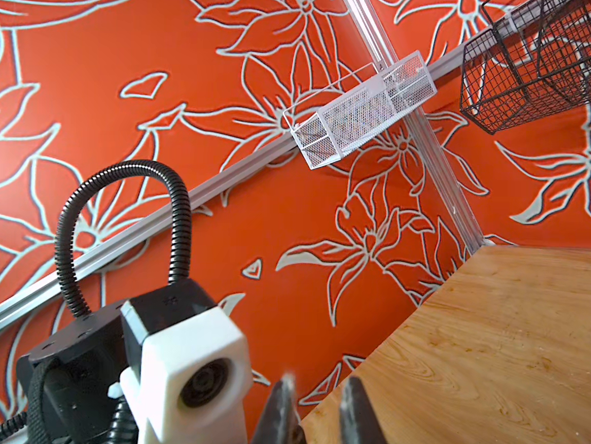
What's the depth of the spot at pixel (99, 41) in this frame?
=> around 60.0 centimetres
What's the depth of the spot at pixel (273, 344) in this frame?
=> around 68.4 centimetres
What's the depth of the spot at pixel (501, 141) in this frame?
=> around 64.3 centimetres
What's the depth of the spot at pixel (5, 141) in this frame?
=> around 56.1 centimetres
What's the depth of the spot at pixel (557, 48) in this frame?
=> around 47.0 centimetres
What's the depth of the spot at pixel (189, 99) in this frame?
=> around 64.5 centimetres
